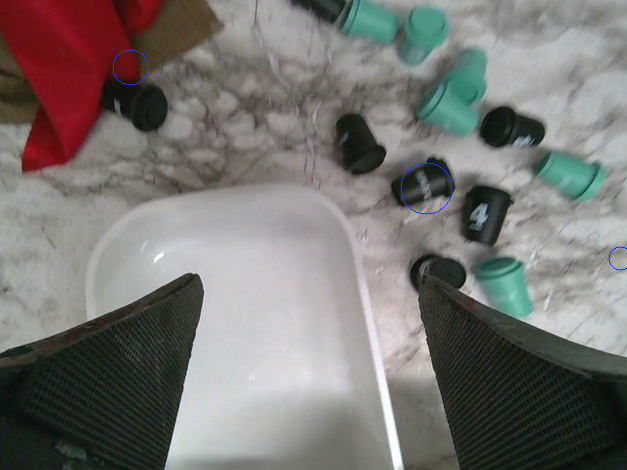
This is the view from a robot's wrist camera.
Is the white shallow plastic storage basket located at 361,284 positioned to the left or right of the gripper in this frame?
Right.
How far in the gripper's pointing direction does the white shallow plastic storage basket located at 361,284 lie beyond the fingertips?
4.5 cm.
